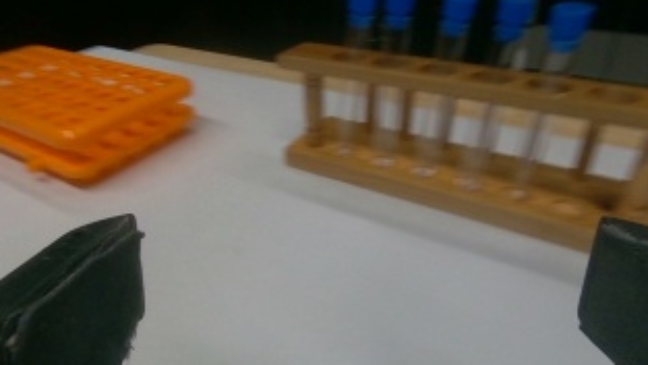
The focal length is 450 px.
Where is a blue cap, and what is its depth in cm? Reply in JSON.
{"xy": [572, 15], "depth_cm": 20.6}
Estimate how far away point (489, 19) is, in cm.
194.1
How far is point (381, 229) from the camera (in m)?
0.280
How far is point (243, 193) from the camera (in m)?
0.319
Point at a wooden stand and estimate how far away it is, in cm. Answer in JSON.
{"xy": [568, 198], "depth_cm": 27.4}
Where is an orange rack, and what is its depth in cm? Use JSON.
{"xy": [75, 110], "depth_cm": 33.3}
